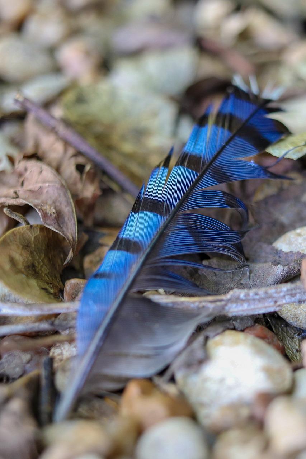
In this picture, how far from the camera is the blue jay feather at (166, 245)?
15.1 centimeters from the camera.
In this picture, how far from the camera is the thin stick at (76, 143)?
18.5 centimeters from the camera.
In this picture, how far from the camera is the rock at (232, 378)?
13.1 centimeters from the camera.
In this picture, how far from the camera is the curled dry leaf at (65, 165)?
18.2 centimeters from the camera.
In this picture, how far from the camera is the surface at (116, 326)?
13.6 centimeters from the camera.
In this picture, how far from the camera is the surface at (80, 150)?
18.5 centimeters from the camera.
